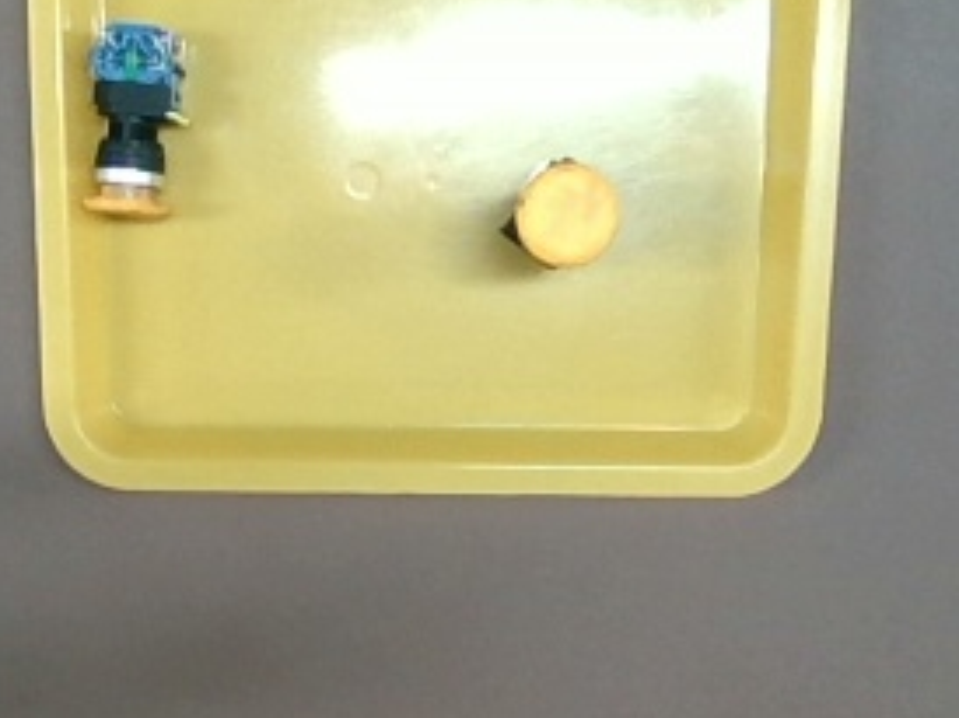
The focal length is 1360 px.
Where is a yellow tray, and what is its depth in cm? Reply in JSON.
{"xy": [414, 22], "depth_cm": 57.5}
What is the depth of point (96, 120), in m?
0.579
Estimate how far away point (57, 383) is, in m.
0.585
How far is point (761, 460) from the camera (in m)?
0.577
